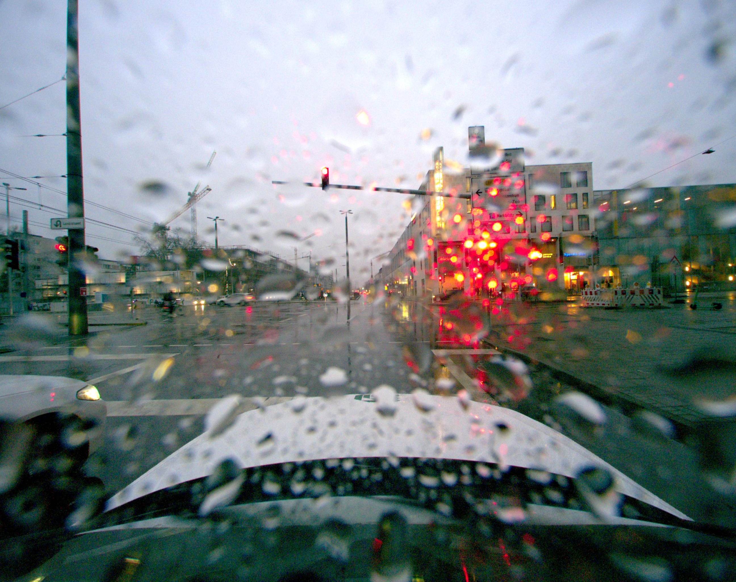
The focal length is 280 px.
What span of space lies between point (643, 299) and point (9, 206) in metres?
27.2

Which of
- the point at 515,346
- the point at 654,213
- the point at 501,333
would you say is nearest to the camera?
the point at 515,346

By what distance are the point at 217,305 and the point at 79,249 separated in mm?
32393

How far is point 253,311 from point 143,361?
30.3 meters

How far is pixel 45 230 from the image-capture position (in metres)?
9.73

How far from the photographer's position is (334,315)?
130 ft

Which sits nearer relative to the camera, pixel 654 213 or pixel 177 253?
pixel 654 213

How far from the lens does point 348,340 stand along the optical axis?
26.5 ft

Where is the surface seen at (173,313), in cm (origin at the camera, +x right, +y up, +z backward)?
(-1338, -162, -1848)

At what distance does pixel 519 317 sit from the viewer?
13133 mm

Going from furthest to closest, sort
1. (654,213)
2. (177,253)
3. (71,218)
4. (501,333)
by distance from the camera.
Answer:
(177,253) → (654,213) → (71,218) → (501,333)

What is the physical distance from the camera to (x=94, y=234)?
34.1 feet

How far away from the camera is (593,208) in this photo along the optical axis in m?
9.41

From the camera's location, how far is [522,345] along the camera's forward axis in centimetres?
686

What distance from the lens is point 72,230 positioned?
32.9ft

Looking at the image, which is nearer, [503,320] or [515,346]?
[515,346]

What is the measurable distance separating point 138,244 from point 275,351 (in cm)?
884

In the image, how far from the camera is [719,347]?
18.4 ft

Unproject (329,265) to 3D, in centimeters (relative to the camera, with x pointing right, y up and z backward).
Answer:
(-622, 332, -3953)

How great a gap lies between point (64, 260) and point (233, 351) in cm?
855

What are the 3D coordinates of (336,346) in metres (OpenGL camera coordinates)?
(-0.98, -1.52, -7.45)

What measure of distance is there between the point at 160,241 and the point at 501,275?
83.5 metres
